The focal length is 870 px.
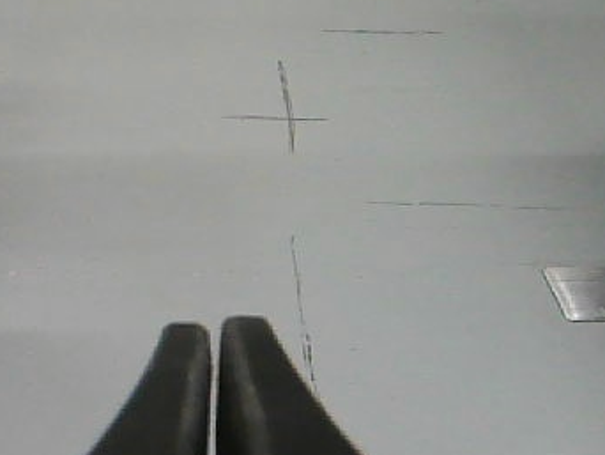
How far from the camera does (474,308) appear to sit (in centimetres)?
146.3

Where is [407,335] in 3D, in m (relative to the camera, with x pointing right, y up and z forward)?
(0.160, -0.166, 1.402)

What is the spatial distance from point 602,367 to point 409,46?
1019mm

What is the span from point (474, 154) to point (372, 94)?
0.944 feet

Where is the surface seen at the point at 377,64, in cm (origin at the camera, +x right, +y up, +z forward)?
(17.5, 38.2, 207.2)

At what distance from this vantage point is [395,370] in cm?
134.3

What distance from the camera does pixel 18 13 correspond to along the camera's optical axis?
2.157m

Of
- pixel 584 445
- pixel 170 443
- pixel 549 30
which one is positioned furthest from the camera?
pixel 549 30

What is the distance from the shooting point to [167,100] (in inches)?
73.98

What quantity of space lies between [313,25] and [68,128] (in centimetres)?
74.5

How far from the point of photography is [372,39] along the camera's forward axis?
2.170 m

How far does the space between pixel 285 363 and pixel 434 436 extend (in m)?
1.173

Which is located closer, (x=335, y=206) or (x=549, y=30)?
(x=335, y=206)

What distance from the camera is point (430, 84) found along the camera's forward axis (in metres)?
2.019

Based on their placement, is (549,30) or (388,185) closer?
(388,185)

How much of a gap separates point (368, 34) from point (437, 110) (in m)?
0.373

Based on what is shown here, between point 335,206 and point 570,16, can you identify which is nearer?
point 335,206

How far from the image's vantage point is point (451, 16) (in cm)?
230.1

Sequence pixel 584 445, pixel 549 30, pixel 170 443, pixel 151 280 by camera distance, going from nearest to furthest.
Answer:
1. pixel 170 443
2. pixel 584 445
3. pixel 151 280
4. pixel 549 30

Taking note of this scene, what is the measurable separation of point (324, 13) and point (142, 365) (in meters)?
1.283

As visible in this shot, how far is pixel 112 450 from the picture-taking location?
96 millimetres

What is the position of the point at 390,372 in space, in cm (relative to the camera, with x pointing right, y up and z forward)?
(12.6, -21.3, 133.9)

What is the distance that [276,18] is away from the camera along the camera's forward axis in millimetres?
2226
